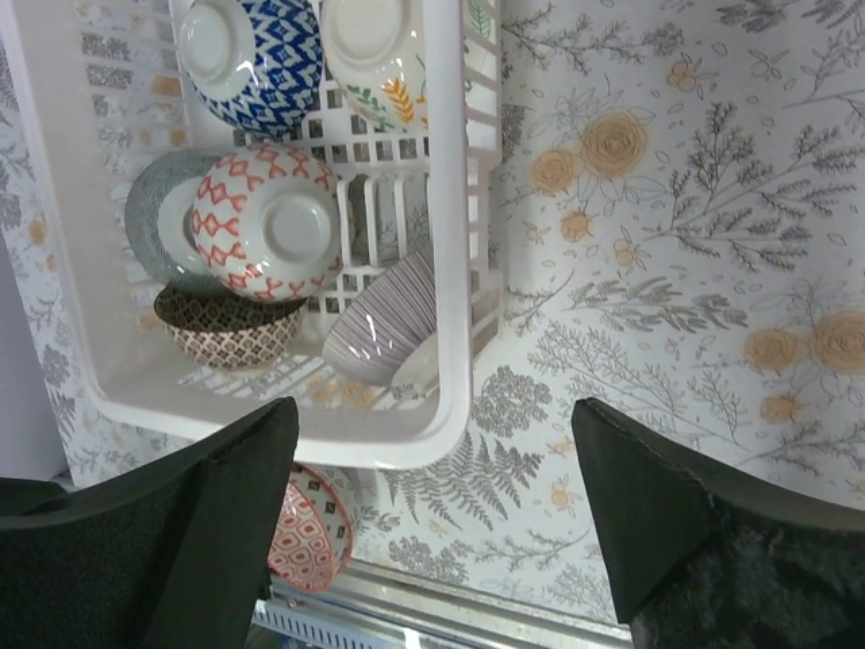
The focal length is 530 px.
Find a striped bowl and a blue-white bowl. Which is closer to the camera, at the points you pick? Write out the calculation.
Striped bowl: pixel (392, 325), depth ~ 30.4 cm
Blue-white bowl: pixel (264, 61), depth ~ 36.6 cm
Compare the depths: 30.4 < 36.6
Closer to the camera: striped bowl
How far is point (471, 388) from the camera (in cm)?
26.0
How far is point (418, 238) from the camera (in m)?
0.408
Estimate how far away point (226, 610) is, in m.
0.101
